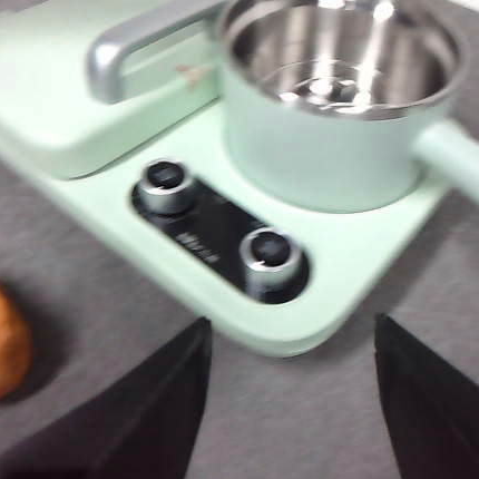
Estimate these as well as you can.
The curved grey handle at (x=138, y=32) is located 10.7 in from the end effector's fingertips.
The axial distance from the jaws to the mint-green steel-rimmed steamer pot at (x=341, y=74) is 11.3 in.
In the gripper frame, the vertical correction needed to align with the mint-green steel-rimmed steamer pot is 1.3 in up.
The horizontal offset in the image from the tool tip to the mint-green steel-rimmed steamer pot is 1.5 in to the right.
